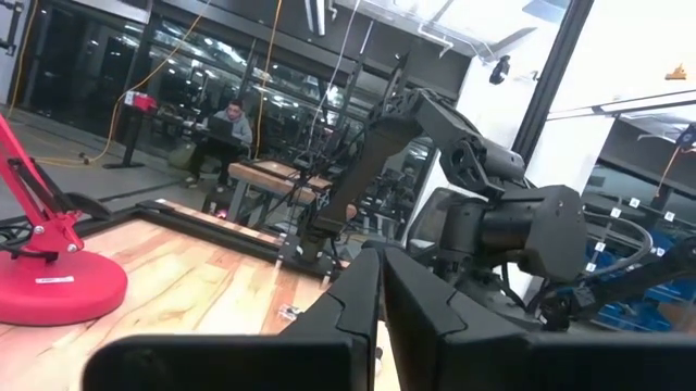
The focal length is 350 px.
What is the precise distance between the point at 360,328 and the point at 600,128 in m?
4.46

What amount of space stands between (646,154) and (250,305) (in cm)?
480.4

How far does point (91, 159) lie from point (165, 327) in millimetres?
3933

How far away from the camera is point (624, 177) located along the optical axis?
12.738 ft

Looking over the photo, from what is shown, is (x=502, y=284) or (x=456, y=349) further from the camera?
(x=502, y=284)

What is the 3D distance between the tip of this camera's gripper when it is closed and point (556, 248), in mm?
246

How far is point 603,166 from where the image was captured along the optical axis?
394.8cm

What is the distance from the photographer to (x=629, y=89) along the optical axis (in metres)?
3.02

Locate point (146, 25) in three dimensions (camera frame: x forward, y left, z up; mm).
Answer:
(3850, 2255, 1919)

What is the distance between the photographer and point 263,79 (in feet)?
13.03

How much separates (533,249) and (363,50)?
13.566 feet

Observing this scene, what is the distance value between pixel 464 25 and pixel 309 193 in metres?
2.81

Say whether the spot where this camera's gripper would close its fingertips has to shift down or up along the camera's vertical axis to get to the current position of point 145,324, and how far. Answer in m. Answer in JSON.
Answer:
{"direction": "down", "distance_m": 0.132}

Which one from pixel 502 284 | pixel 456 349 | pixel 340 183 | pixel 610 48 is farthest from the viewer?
pixel 610 48

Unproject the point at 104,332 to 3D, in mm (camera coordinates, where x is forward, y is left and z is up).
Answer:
(383, 270, -147)

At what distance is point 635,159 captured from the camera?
3873 millimetres

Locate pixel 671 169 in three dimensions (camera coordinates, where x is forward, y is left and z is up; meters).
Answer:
(3.771, -3.477, 0.314)

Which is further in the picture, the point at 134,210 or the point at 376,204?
the point at 376,204

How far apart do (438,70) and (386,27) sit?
30.37 inches

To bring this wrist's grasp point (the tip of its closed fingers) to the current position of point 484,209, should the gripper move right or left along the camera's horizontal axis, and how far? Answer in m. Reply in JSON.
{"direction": "right", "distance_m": 0.123}

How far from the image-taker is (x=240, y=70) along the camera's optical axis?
155.37 inches

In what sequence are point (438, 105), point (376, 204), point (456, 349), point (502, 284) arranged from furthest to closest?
point (376, 204), point (438, 105), point (502, 284), point (456, 349)

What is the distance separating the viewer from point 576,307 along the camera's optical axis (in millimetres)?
775

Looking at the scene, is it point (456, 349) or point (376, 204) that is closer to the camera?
point (456, 349)

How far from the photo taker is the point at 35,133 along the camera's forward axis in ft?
12.09

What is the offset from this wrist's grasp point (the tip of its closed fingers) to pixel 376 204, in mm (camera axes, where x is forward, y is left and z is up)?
(2500, -185, -24)

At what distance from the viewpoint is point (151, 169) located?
393.6 centimetres
